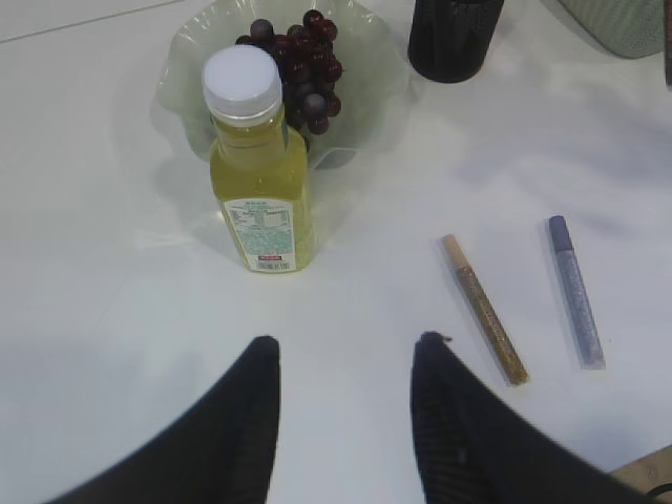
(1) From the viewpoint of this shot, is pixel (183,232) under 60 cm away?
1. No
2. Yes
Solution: 2.
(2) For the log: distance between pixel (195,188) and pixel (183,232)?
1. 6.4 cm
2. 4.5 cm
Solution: 2.
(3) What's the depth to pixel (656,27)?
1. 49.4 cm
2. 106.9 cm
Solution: 1.
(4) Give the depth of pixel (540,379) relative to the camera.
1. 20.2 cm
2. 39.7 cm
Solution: 2.
